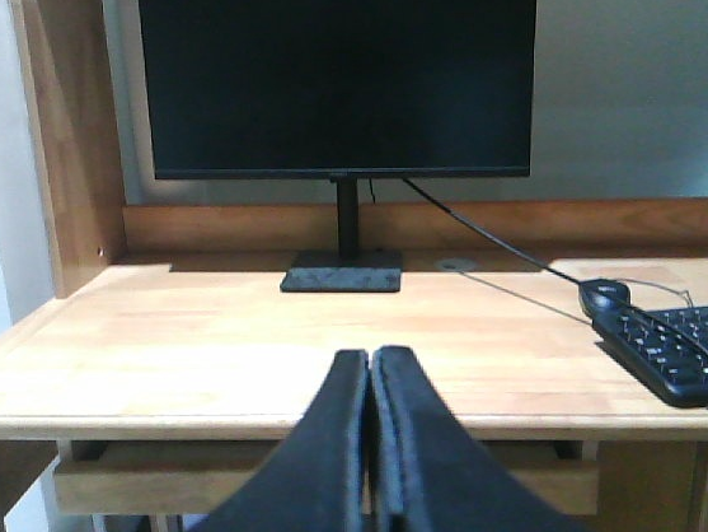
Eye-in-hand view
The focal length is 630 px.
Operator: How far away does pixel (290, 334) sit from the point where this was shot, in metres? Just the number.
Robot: 0.761
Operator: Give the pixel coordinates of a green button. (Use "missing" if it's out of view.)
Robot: missing
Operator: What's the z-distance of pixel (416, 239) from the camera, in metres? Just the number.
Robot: 1.061
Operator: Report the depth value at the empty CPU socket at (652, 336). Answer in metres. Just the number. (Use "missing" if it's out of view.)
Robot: missing
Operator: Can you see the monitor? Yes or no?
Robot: Yes
